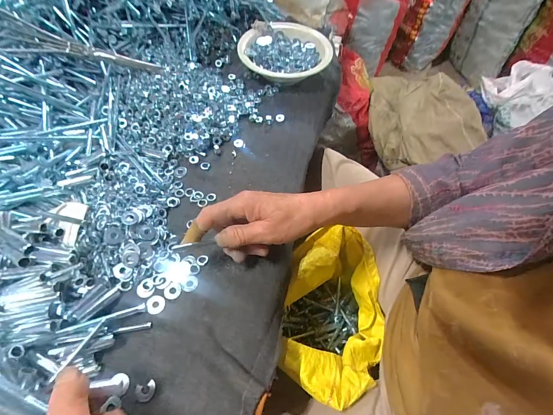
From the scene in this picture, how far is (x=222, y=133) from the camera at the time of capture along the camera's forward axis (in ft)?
1.500

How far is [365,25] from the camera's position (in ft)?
3.350

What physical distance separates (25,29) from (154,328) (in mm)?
495

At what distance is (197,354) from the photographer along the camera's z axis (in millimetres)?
286

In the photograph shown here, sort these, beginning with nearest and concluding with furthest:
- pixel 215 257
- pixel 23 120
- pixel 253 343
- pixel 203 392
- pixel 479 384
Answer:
1. pixel 479 384
2. pixel 203 392
3. pixel 253 343
4. pixel 215 257
5. pixel 23 120

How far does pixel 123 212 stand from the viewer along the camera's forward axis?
349mm

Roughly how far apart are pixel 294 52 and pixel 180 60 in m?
0.223

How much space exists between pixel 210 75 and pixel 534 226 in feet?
1.691

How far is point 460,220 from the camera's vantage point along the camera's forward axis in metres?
0.275

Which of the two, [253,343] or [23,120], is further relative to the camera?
[23,120]

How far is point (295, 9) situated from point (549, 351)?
782 mm

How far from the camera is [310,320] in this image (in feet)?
1.799

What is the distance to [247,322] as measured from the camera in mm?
312

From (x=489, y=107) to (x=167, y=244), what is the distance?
84.3cm

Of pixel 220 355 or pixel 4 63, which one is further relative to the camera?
pixel 4 63

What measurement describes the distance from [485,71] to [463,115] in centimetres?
114.4

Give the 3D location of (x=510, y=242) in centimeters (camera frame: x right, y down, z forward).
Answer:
(18.4, 2.7, 22.6)

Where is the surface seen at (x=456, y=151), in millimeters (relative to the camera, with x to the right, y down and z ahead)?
(412, -128, 659)

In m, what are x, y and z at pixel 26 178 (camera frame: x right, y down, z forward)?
(-0.308, -0.036, 0.354)

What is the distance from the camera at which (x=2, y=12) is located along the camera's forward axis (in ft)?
1.391

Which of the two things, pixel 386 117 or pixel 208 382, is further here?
pixel 386 117

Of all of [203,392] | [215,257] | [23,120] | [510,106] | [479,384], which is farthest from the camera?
[510,106]

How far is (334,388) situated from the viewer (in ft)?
1.151
